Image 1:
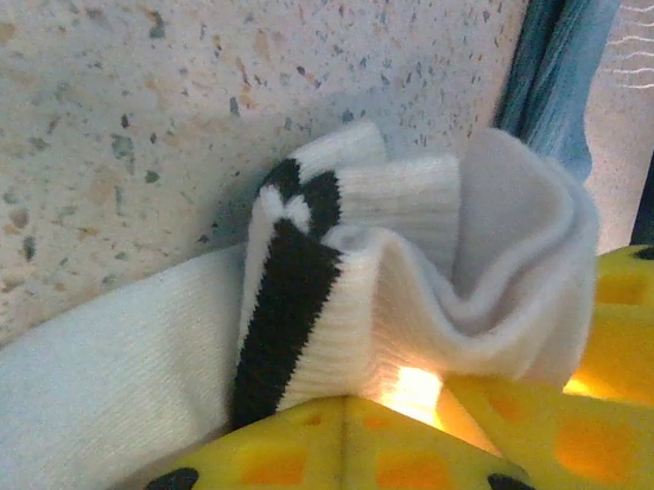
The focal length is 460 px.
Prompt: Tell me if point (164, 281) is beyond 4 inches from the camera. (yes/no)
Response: no

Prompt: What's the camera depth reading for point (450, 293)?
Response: approximately 3.1 inches

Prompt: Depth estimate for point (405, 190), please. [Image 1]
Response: approximately 3.5 inches

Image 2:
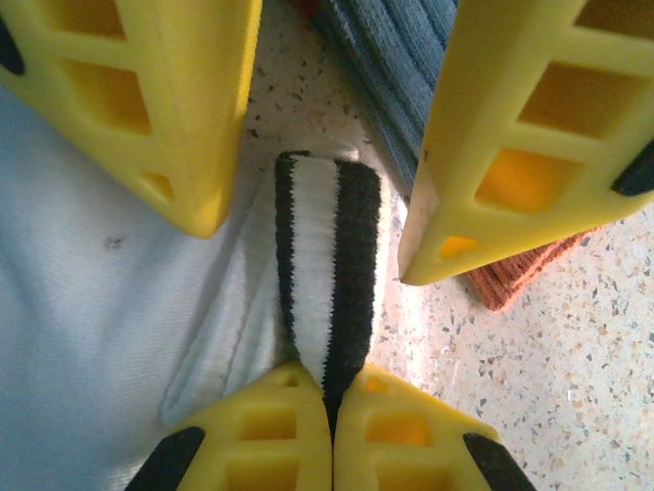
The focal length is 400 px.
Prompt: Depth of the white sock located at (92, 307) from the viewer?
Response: approximately 3.7 inches

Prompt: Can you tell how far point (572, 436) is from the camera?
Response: approximately 5.3 inches

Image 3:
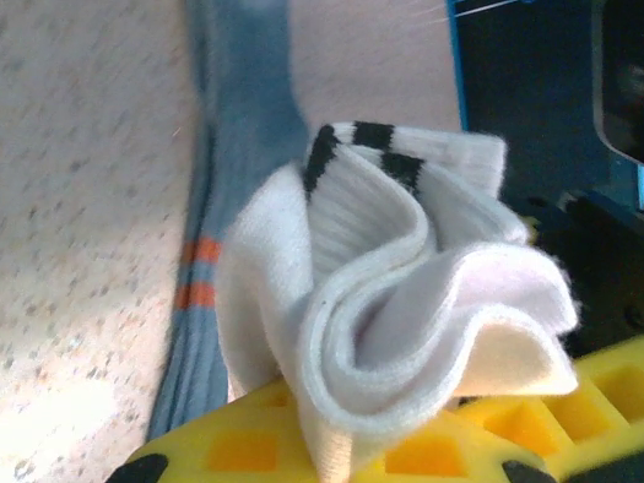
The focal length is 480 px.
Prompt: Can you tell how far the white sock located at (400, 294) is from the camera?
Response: approximately 2.6 inches

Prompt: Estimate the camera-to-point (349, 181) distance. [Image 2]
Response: approximately 3.2 inches

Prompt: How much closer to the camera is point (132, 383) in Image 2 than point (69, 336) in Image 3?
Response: 2.8 inches

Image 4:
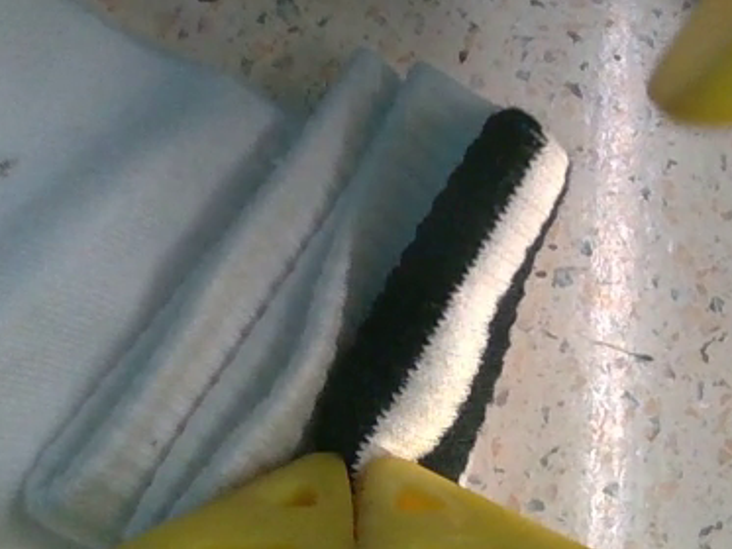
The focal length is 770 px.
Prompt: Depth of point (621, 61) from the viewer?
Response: approximately 5.0 inches

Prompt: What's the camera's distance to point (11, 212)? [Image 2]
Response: approximately 3.5 inches

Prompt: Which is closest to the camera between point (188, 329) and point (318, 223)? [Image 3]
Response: point (318, 223)

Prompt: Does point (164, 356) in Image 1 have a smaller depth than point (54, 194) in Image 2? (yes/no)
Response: yes

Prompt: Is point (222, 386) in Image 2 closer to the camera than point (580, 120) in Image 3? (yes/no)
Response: yes

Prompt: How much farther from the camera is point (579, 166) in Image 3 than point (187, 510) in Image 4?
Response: 21.6 inches

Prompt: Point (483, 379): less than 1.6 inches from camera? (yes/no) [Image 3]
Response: no

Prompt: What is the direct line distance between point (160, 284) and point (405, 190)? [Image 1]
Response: approximately 1.8 inches

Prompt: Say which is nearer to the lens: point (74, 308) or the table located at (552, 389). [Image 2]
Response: point (74, 308)

